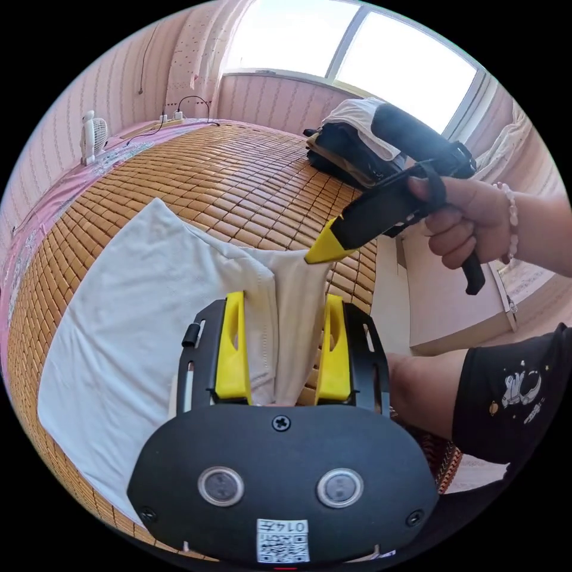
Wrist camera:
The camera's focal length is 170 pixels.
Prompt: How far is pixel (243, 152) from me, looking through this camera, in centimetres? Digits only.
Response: 38.7

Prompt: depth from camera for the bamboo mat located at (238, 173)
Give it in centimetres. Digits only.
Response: 31.9

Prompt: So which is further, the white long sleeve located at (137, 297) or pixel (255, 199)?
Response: pixel (255, 199)

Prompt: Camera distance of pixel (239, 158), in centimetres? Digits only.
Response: 36.0

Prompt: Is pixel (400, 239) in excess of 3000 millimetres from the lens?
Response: No.

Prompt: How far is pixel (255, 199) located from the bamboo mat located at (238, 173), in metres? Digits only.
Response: 0.117

